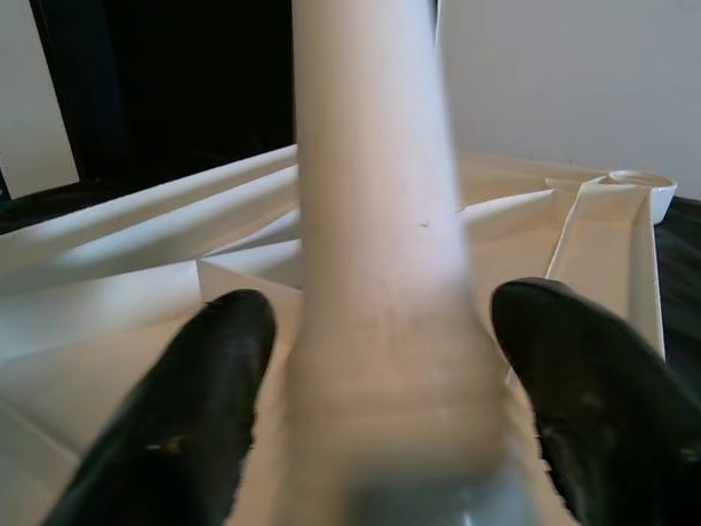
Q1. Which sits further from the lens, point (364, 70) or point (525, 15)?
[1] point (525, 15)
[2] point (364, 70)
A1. [1] point (525, 15)

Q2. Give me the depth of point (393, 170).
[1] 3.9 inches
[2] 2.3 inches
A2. [1] 3.9 inches

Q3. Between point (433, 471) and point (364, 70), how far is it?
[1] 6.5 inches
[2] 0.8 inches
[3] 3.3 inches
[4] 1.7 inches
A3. [3] 3.3 inches

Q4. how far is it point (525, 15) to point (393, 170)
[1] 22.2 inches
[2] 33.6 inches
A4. [1] 22.2 inches

